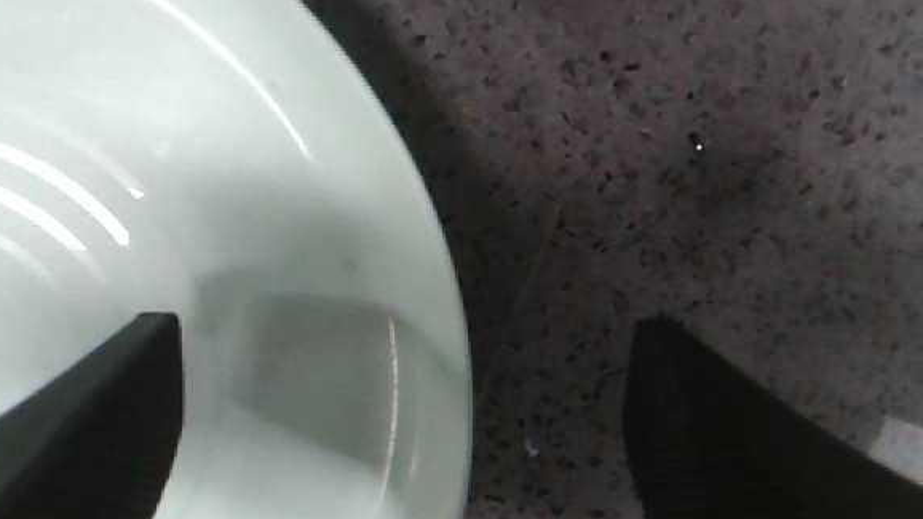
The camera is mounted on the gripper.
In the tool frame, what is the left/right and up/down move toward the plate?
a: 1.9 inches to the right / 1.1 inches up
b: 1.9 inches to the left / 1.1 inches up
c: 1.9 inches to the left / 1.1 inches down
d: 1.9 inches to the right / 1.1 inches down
b
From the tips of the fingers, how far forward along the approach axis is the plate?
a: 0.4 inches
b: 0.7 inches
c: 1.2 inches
c
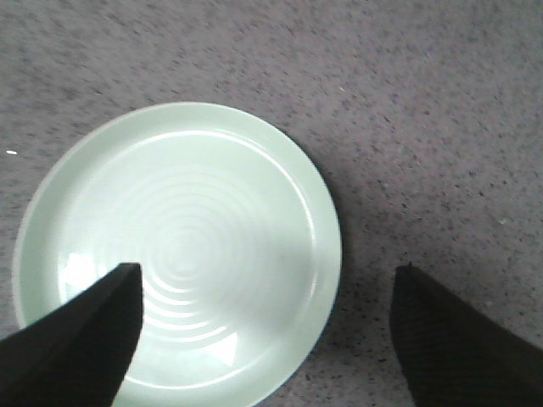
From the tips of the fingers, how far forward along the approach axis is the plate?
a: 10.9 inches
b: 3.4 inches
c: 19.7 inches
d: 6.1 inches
d
